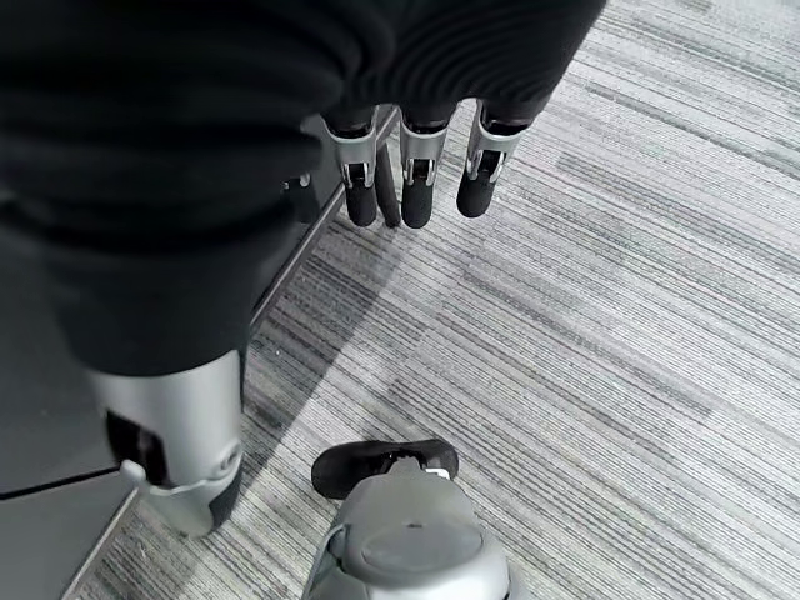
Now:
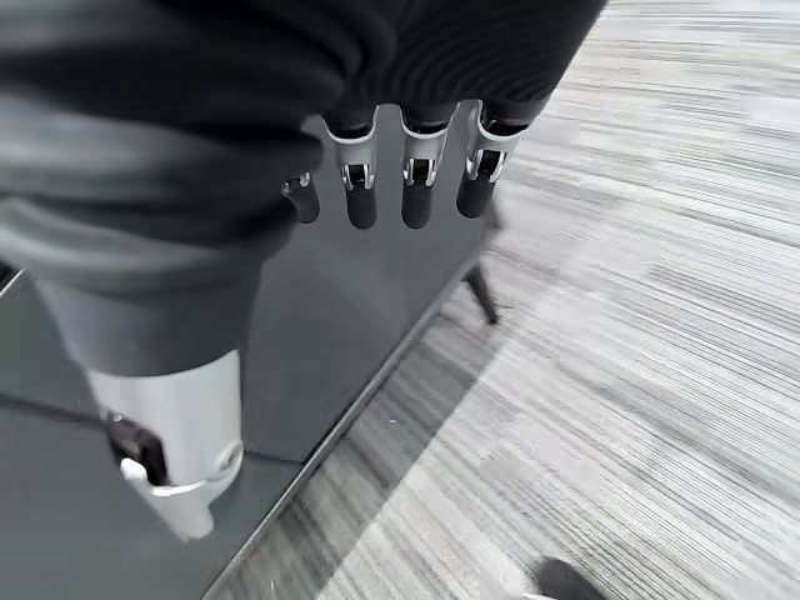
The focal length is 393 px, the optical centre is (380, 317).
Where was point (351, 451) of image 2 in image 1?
hidden
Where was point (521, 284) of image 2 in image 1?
hidden
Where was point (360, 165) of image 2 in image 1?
on the gripper
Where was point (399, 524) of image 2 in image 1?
[298, 468]
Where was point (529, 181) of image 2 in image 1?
hidden
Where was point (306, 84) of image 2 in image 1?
on the gripper
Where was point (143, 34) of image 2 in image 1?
on the gripper
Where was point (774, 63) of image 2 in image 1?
out of view
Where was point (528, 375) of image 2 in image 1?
[434, 284]
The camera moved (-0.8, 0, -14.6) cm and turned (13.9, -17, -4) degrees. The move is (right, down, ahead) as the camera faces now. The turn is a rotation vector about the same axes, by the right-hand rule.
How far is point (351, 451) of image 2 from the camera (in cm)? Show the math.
Match in image 1: hidden, so can't triangulate
Depth ≈ 74.6 cm
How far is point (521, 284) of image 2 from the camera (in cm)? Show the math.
Match in image 1: hidden, so can't triangulate
Depth ≈ 76.7 cm
